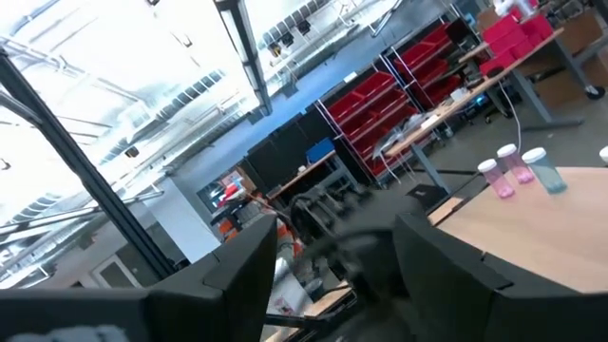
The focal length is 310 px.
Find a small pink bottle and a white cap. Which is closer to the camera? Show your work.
Small pink bottle: pixel (488, 167), depth ≈ 48.2 cm
White cap: pixel (535, 155), depth ≈ 41.3 cm
Depths: 41.3 < 48.2
Closer to the camera: white cap
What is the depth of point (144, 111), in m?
3.741
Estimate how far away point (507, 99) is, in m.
3.451
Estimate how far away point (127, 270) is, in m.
4.118
